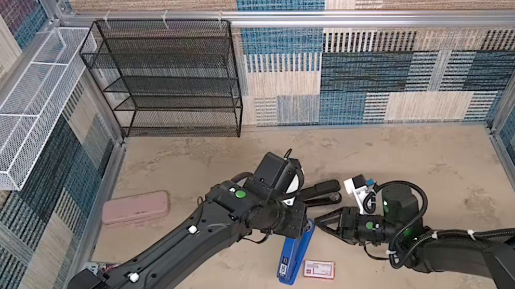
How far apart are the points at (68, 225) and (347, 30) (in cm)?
86.8
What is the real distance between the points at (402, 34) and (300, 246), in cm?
62.6
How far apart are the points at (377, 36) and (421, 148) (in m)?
0.373
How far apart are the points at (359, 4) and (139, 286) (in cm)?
82.8
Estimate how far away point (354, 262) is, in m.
0.966
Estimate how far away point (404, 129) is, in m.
1.246
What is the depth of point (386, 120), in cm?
128.6
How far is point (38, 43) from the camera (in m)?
0.870
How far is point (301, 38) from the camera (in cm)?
104.8
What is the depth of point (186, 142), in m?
1.201
